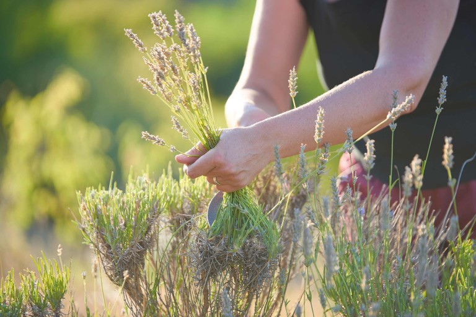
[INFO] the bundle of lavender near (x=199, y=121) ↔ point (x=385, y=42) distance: 1.1 feet
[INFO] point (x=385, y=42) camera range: 4.1 feet
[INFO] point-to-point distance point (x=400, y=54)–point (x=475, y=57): 1.0 feet
